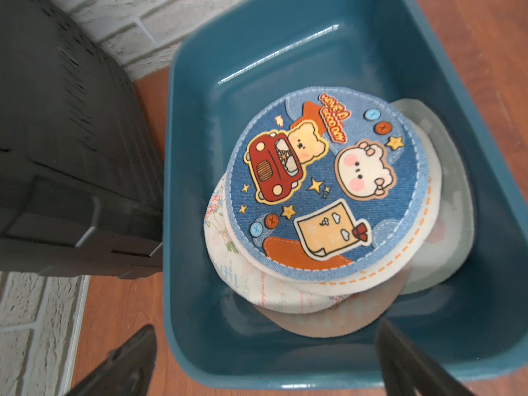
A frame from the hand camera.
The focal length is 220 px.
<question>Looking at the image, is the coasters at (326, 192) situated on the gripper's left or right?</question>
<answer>Right, that's it.</answer>
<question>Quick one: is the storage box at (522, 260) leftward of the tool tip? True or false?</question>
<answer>False.</answer>
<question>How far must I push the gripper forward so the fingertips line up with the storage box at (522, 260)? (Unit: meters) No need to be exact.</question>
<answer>Roughly 0.03 meters.</answer>
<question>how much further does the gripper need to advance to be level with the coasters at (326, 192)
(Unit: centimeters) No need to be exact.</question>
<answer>12 centimeters in the pointing direction.</answer>
